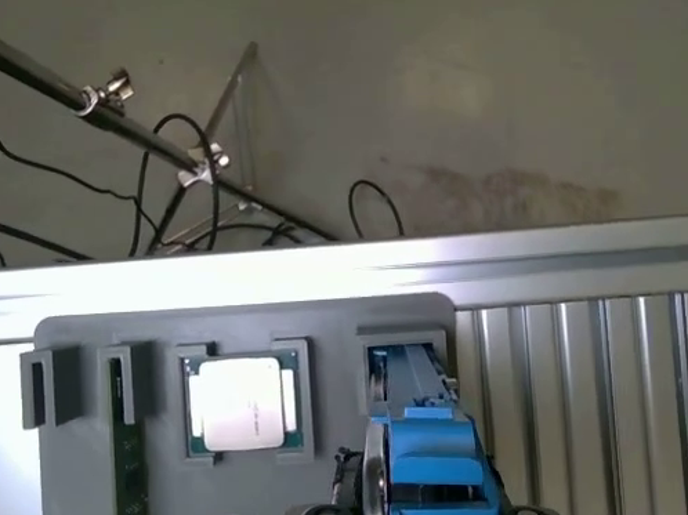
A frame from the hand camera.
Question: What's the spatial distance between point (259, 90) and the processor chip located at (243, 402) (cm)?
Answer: about 99.6 centimetres

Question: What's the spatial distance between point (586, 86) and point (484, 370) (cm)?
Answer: about 103.9 centimetres

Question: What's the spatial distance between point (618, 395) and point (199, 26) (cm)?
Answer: about 115.1 centimetres

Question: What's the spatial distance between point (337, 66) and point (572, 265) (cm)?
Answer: about 97.2 centimetres

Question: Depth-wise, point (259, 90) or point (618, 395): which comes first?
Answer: point (618, 395)

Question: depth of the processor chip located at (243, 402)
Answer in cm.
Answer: about 25.3 centimetres

